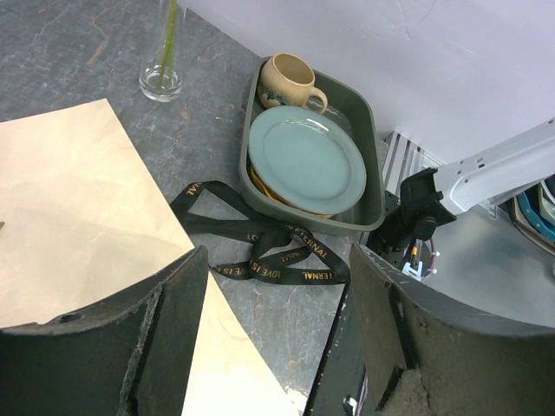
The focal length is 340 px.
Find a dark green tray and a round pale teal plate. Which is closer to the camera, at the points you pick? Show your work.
Dark green tray: at (349, 110), depth ≈ 72.7 cm
Round pale teal plate: at (303, 156), depth ≈ 59.2 cm
Compare the depths: 59.2 < 72.7
Closer to the camera: round pale teal plate
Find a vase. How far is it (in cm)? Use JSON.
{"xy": [160, 77], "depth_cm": 54.9}
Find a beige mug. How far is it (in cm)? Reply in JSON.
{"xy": [286, 81], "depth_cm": 58.8}
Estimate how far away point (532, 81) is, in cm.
64.5
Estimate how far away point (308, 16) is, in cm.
70.2
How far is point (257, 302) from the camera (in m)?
0.462
